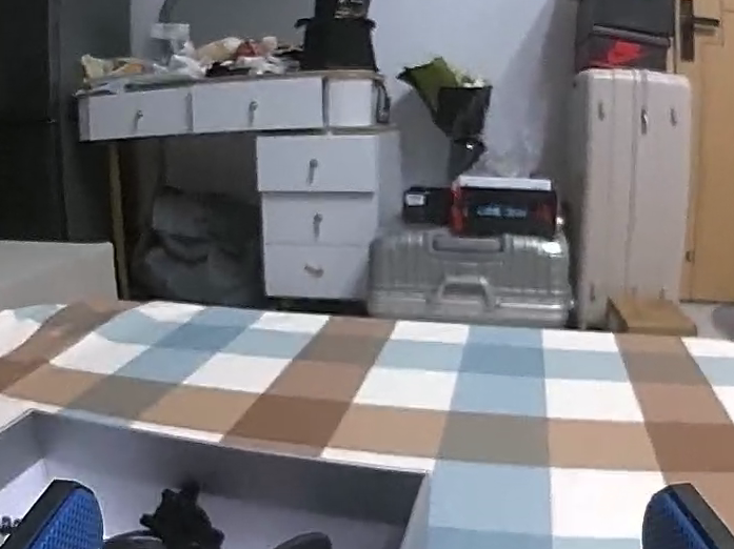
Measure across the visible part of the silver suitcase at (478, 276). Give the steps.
Physical size ≈ 46.3 cm
Opposite edges: (370, 272), (570, 281)
Size in the image = √((570 - 370)² + (281 - 272)²) = 200 px
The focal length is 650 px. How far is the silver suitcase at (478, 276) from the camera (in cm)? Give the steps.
Depth = focal length × physical size / size in the image = 650 × 46.3 / 200 = 150.5 cm
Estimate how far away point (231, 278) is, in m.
1.966
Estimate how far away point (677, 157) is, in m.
1.484
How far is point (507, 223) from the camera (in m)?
1.444
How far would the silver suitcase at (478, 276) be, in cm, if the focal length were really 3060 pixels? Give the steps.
Depth = focal length × physical size / size in the image = 3060 × 46.3 / 200 = 708.4 cm
